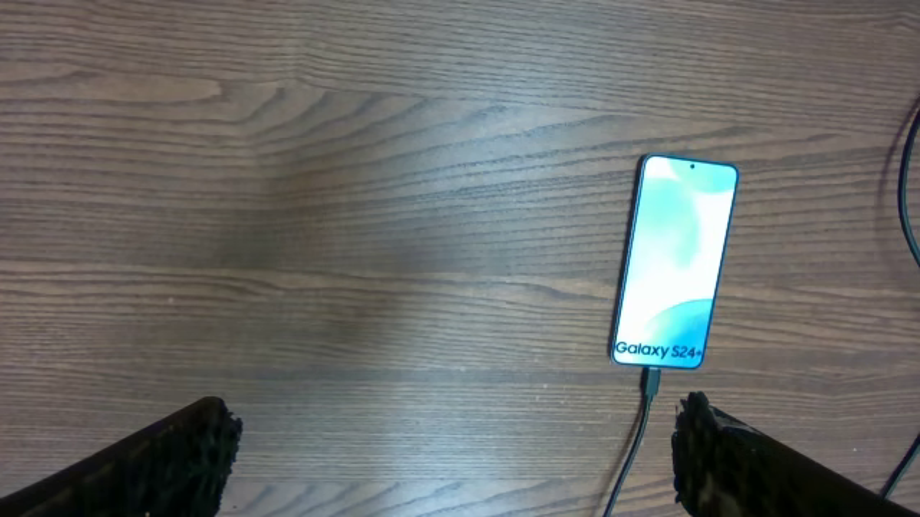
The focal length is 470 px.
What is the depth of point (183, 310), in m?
0.32
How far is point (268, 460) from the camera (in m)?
0.34
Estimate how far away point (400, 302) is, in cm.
33.4
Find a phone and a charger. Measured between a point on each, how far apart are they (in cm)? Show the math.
Phone: pixel (679, 259), depth ~ 34.5 cm
Charger: pixel (649, 388), depth ~ 36.1 cm
Difference in the image plane ~ 10.2 cm
Depth difference = 36.1 - 34.5 = 1.6 cm
Distance = sqrt(difference in the image plane**2 + depth difference**2) = sqrt(10.2**2 + 1.6**2) = 10.3 cm
